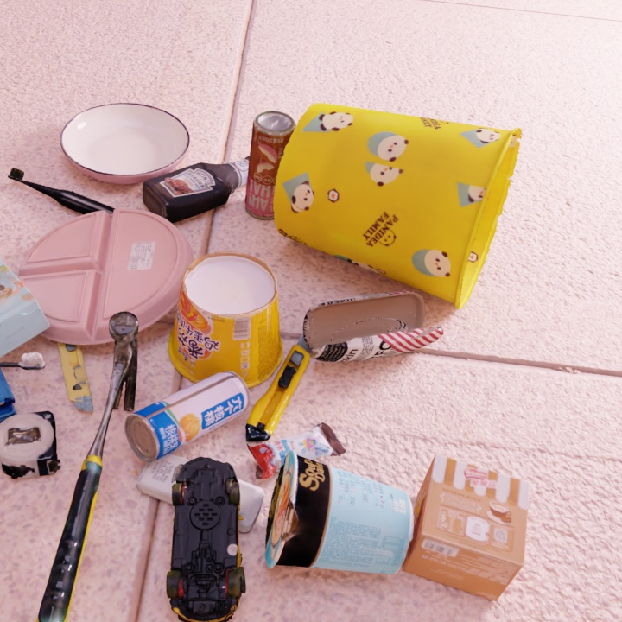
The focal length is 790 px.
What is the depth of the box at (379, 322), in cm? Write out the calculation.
Edge pixels: (301, 344), (436, 326)
Actual size ≈ 16.3 cm
Size in the image = √((436 - 301)² + (344 - 326)²) = 136 px
Distance = focal length · actual size / size in the image = 790 · 16.3 / 136 = 94.7 cm
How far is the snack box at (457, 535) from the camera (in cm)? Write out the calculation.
Edge pixels: (488, 469), (453, 588)
Actual size ≈ 11.9 cm
Size in the image = √((488 - 453)² + (588 - 469)²) = 124 px
Distance = focal length · actual size / size in the image = 790 · 11.9 / 124 = 75.8 cm
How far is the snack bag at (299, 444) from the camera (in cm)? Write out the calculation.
Edge pixels: (256, 474), (344, 448)
Actual size ≈ 9.8 cm
Size in the image = √((344 - 256)² + (474 - 448)²) = 92 px
Distance = focal length · actual size / size in the image = 790 · 9.8 / 92 = 84.2 cm
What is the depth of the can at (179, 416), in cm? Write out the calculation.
Edge pixels: (128, 443), (246, 384)
Actual size ≈ 13.8 cm
Size in the image = √((246 - 128)² + (443 - 384)²) = 132 px
Distance = focal length · actual size / size in the image = 790 · 13.8 / 132 = 82.6 cm
